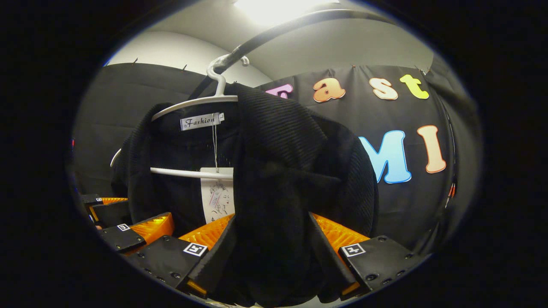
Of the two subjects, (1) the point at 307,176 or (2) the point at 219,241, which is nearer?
(2) the point at 219,241

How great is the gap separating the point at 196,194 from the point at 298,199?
12.5 cm

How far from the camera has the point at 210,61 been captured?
56.62 inches

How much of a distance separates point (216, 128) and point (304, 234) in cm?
16.5

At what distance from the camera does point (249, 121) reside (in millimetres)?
126

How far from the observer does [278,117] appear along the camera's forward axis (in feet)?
0.413

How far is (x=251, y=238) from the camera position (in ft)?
0.400

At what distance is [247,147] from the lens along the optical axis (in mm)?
132

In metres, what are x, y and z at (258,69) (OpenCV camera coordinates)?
(-0.324, -1.916, 2.141)

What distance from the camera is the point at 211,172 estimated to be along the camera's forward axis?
0.146 m

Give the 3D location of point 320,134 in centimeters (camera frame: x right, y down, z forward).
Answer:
(4.8, -2.7, 13.7)

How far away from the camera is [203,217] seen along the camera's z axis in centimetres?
14.8

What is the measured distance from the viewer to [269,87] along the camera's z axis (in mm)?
1086

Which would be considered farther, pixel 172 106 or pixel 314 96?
pixel 314 96

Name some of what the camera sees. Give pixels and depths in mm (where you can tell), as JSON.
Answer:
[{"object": "jacket", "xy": [291, 150], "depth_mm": 126}, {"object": "rail", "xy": [274, 30]}]

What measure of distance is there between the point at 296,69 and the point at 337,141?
2.641 meters

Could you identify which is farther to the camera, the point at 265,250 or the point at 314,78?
the point at 314,78

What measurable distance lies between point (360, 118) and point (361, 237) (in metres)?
0.776
